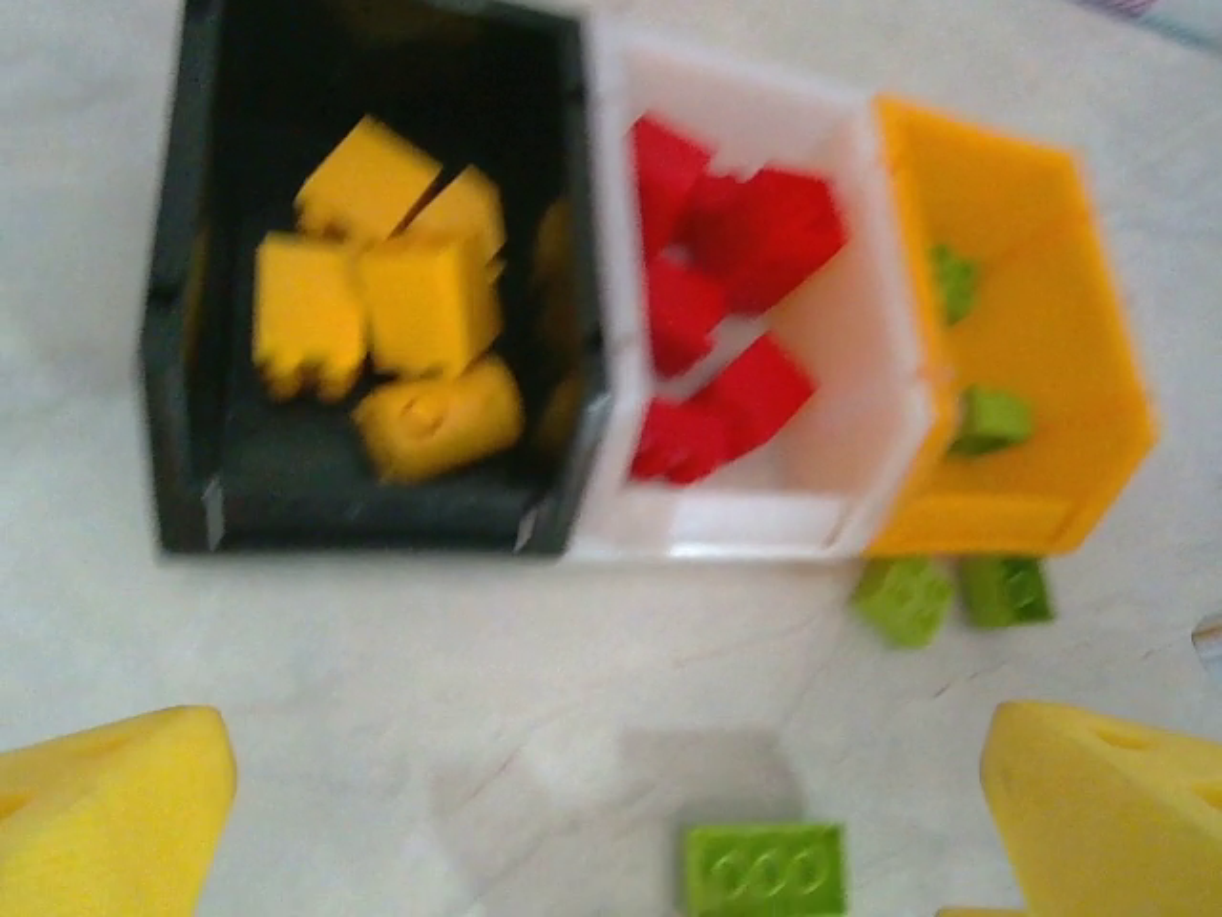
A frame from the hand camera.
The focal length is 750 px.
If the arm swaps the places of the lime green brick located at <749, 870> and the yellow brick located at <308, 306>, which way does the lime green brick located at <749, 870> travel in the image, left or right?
Left

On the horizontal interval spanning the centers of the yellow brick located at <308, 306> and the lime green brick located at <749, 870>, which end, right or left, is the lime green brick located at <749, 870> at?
Right

